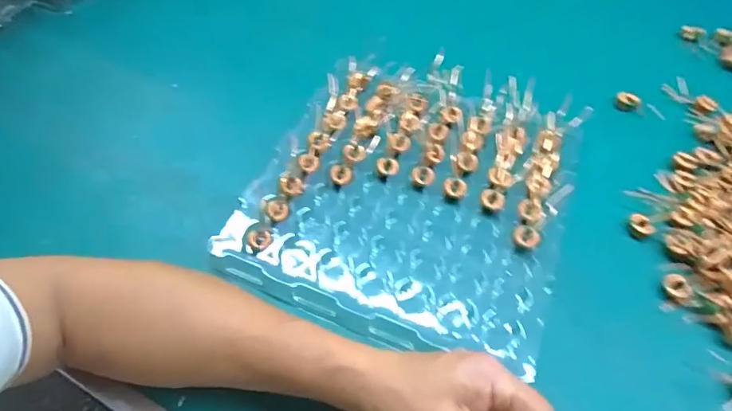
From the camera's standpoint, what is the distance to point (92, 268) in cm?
31.6

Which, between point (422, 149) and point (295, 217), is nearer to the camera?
point (295, 217)

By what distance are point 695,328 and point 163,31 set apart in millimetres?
787

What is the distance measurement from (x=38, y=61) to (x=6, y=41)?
0.130 ft

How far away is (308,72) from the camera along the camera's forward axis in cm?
86.2

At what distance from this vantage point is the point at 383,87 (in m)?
0.497

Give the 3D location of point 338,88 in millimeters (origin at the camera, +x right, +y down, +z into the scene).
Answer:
(-31, -130, 497)

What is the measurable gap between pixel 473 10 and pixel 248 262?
0.812 meters

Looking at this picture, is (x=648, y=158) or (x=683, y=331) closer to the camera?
(x=683, y=331)

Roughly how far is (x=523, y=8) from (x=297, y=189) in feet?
2.524

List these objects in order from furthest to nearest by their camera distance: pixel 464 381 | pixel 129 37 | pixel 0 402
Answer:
pixel 0 402 > pixel 129 37 > pixel 464 381

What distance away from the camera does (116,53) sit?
67.8 centimetres

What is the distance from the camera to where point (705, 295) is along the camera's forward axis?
37.3cm

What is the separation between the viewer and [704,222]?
41.0cm

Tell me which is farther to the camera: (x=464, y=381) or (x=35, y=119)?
(x=35, y=119)

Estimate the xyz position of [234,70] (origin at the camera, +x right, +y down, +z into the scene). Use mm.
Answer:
(-236, -243, 802)

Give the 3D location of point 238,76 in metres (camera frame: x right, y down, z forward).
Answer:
(-0.230, -0.234, 0.806)

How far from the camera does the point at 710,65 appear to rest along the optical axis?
1.814 feet

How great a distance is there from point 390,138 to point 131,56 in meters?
0.492

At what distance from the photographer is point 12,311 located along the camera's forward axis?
0.264 metres

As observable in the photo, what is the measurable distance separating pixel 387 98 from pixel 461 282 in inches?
8.72

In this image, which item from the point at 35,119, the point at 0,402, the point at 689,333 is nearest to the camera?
the point at 689,333

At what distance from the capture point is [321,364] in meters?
0.293
